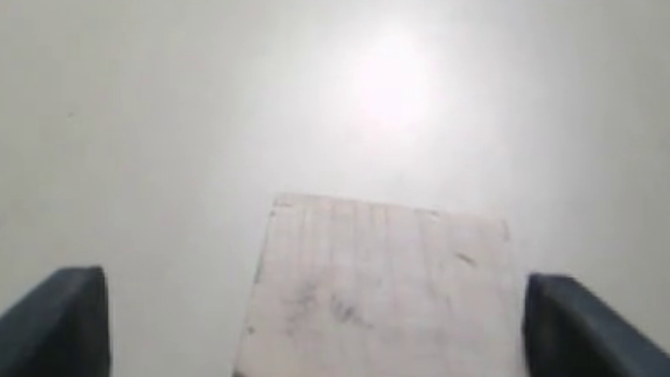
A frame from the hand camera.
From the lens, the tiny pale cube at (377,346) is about 111 mm away.
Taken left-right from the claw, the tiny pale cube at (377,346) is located 7 mm to the right.
